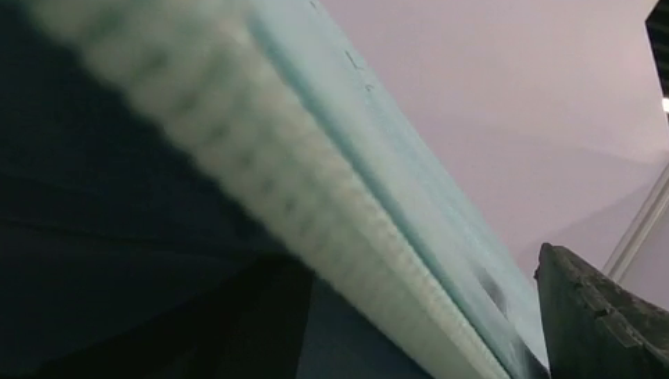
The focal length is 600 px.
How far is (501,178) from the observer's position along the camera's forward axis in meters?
0.605

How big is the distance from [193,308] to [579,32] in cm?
60.2

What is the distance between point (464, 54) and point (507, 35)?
61mm

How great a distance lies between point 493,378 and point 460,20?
393mm

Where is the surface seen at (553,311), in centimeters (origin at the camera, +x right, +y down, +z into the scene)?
(4.8, 2.7, 12.5)

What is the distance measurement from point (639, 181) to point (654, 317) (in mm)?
956

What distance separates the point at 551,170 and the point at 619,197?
0.289 m

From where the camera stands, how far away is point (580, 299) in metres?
0.100

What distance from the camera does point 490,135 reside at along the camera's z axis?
1.827 ft

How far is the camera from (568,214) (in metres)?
0.775

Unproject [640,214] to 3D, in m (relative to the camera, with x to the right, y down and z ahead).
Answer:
(0.542, 0.045, 0.991)

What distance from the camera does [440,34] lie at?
451 mm

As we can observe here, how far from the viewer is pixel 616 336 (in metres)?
0.082

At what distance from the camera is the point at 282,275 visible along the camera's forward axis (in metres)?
0.129

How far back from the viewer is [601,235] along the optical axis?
35.47 inches

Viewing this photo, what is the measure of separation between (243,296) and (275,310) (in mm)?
16

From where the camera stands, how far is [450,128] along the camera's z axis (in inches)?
19.97

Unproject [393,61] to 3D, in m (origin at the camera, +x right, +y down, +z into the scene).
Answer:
(0.044, -0.092, 0.428)
